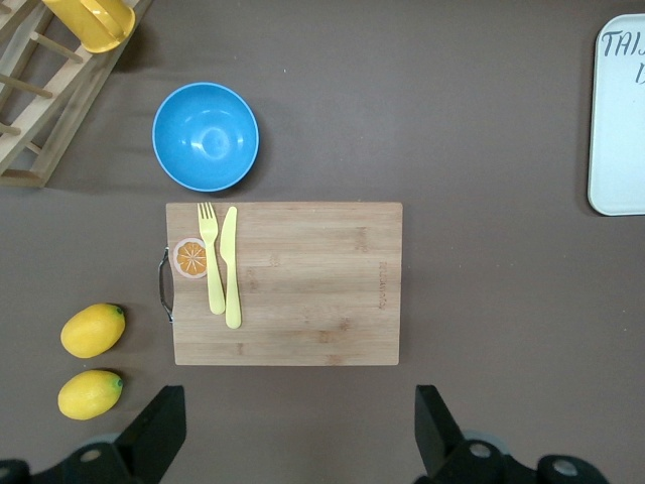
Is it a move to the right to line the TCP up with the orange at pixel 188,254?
nope
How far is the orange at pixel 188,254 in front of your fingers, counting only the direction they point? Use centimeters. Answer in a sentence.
Only counting the approach direction, the orange at pixel 188,254 is forward of the fingertip plane by 38.8 centimeters.
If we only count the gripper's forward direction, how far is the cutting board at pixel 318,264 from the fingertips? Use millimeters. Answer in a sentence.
Only counting the approach direction, the cutting board at pixel 318,264 is forward of the fingertip plane by 392 millimeters.
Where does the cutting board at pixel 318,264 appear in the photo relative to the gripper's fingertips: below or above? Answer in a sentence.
The cutting board at pixel 318,264 appears above the gripper's fingertips in the photo.
